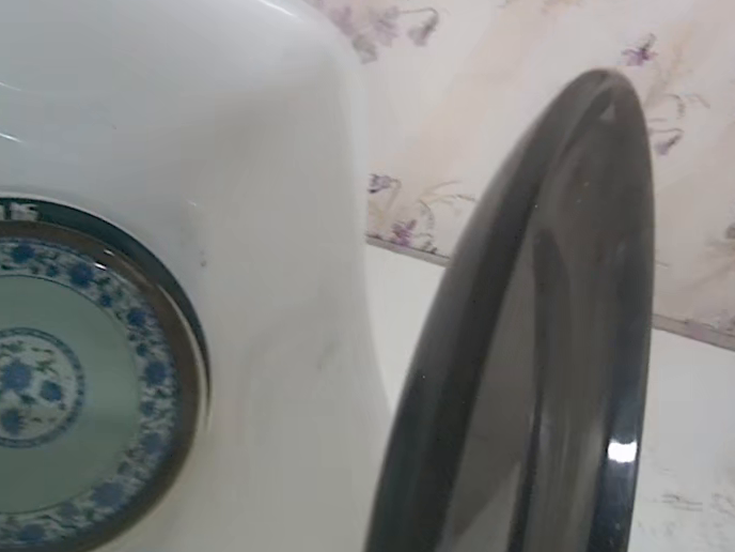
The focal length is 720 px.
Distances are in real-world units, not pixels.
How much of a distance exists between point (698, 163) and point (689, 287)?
0.167m

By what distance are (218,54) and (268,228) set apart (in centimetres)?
9.1

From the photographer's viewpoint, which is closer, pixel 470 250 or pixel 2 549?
pixel 470 250

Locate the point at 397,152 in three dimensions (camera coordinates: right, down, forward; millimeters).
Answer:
(22, -86, 518)

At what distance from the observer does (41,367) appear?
1.119 ft

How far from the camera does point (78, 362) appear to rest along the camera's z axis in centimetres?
35.2

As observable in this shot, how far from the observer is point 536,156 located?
0.334 ft

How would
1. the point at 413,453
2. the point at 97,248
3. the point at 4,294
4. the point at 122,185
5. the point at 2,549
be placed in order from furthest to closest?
the point at 122,185, the point at 97,248, the point at 4,294, the point at 2,549, the point at 413,453

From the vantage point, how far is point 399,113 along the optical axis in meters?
0.494

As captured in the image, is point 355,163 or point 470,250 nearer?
point 470,250

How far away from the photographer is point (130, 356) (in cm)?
36.5

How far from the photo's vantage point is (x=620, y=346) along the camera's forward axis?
18.2 cm

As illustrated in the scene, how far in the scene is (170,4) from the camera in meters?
0.352

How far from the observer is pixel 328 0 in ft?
1.390

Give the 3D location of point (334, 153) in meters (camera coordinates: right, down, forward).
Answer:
(-0.015, -0.055, 0.337)

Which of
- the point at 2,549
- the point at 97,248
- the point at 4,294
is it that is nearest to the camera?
the point at 2,549

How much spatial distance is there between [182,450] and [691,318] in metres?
0.579

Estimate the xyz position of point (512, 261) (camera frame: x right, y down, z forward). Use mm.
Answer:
(18, -2, 92)

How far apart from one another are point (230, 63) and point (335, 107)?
7.1 centimetres

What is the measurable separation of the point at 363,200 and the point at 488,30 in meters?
0.198

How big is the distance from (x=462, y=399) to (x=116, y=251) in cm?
33.0

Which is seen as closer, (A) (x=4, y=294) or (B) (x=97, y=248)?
(A) (x=4, y=294)

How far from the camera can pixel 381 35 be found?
447 mm
